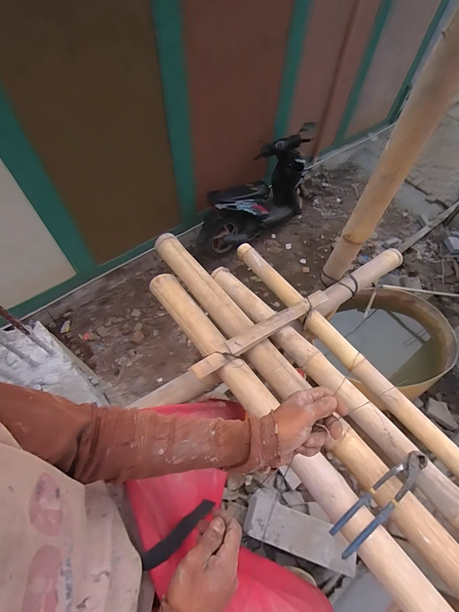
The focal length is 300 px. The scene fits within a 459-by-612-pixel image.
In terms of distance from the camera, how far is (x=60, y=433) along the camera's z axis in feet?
0.996

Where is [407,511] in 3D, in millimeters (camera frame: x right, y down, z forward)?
(312, 361, 518)

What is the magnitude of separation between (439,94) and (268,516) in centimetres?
209.1

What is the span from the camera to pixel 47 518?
0.822ft

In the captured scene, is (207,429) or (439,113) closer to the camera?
(207,429)

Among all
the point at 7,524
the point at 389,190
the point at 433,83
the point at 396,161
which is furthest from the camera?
the point at 389,190

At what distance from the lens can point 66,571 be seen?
279mm

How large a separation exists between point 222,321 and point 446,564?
57.8 cm

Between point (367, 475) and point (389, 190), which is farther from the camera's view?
point (389, 190)

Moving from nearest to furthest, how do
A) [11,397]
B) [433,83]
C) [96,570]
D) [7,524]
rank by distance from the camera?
[7,524] < [11,397] < [96,570] < [433,83]

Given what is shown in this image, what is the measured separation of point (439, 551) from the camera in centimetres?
48.8

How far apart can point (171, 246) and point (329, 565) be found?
1.976m

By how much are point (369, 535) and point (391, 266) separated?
698 millimetres

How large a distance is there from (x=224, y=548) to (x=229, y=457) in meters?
0.115

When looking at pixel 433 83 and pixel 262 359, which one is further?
pixel 262 359

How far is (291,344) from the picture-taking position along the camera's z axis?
0.678 m

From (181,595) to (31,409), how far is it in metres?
0.260

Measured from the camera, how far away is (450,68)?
16.43 inches

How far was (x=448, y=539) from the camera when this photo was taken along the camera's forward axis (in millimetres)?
498

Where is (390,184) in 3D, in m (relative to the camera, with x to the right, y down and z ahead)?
(0.312, -0.235, 0.580)

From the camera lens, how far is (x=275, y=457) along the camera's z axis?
341 millimetres

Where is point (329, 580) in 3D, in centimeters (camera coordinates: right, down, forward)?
(68.2, 186.7, 200.4)

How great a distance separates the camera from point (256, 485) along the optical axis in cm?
238.6
